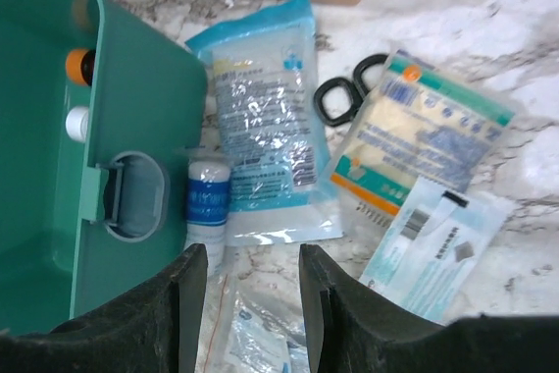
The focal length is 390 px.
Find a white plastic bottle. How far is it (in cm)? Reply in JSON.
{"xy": [208, 177], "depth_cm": 26.6}
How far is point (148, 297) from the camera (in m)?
0.092
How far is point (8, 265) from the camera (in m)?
0.340
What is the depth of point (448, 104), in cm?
22.8
